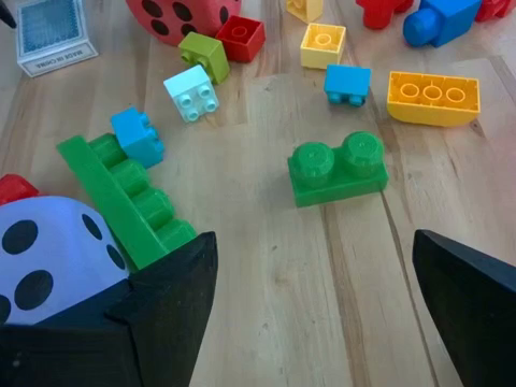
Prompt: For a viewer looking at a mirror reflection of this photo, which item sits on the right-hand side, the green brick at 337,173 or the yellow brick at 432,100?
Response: the green brick

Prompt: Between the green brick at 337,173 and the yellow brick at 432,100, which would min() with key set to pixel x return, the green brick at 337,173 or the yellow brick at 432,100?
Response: the green brick

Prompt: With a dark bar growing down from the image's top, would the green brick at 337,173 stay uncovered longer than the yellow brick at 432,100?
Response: yes

